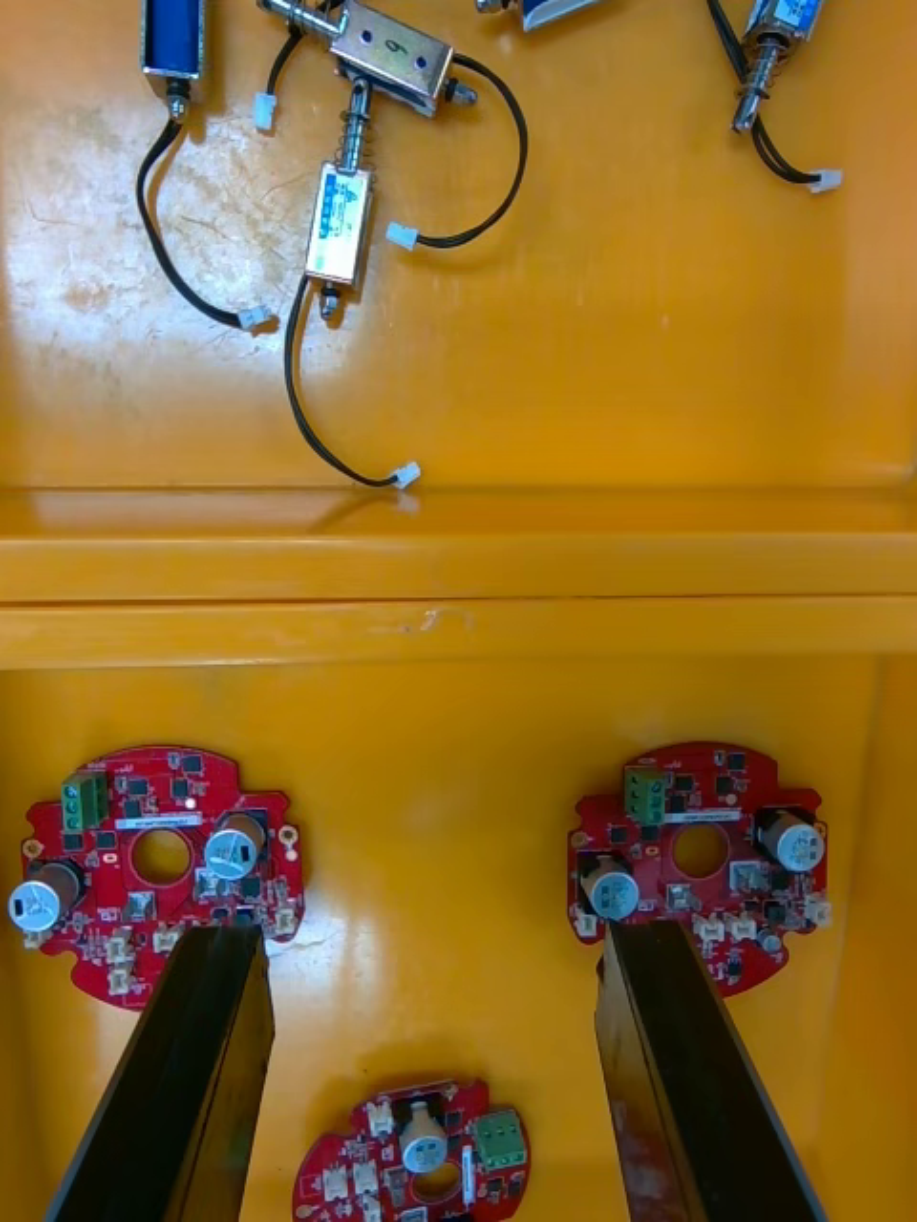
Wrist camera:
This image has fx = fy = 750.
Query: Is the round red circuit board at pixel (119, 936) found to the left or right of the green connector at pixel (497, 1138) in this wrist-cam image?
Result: left
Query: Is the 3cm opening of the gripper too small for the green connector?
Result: nope
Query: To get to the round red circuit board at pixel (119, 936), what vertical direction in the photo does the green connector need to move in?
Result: up
